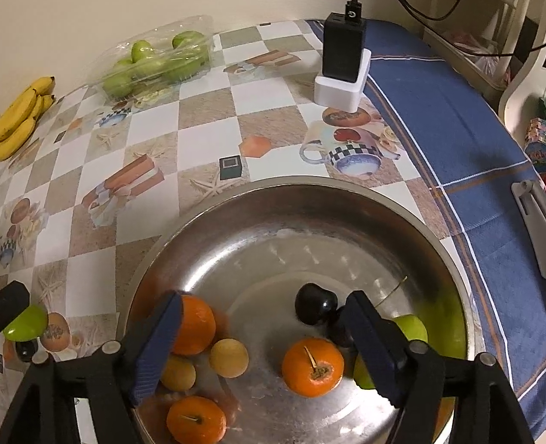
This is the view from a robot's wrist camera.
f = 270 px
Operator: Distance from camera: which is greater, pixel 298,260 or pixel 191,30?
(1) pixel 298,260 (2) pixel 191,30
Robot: (2) pixel 191,30
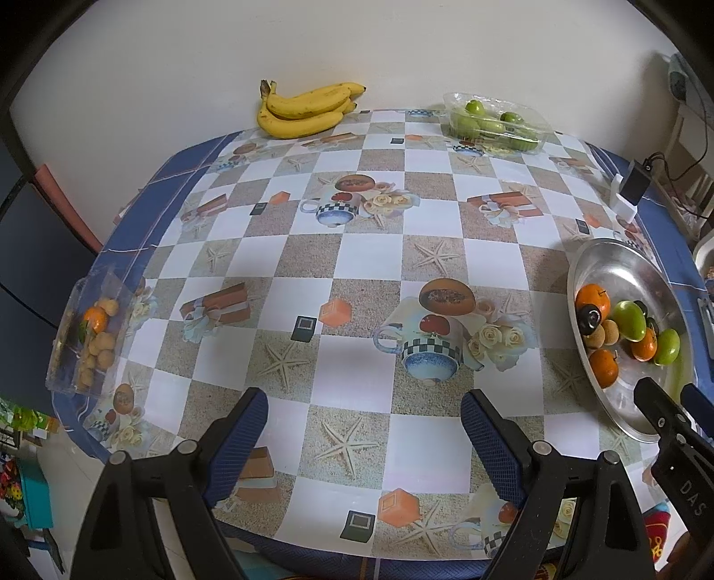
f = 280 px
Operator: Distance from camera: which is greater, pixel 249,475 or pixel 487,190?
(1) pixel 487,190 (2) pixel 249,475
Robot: (1) pixel 487,190
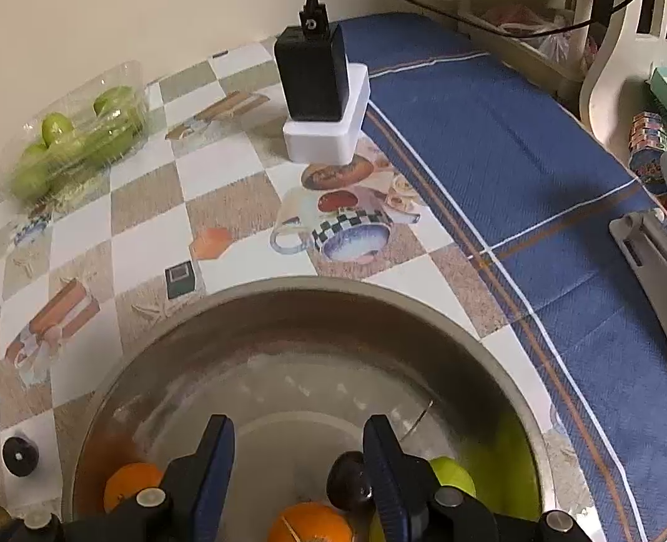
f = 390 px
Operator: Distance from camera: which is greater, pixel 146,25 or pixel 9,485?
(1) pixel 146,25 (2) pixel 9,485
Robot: (1) pixel 146,25
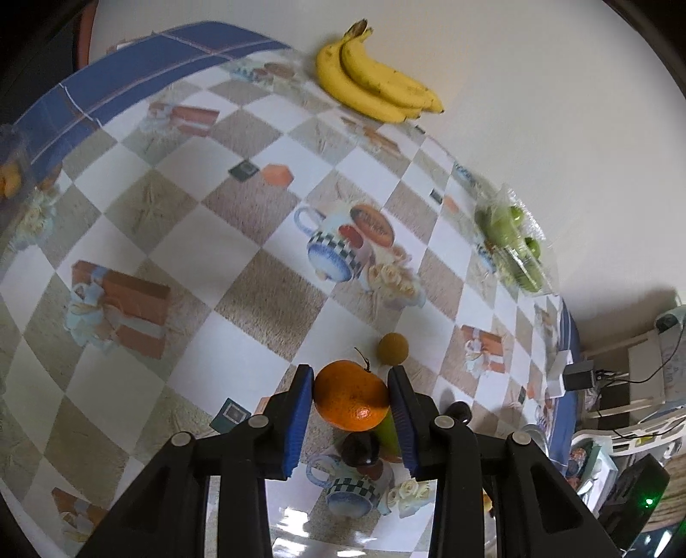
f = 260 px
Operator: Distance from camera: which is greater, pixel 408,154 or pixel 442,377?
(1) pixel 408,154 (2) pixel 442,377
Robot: (1) pixel 408,154
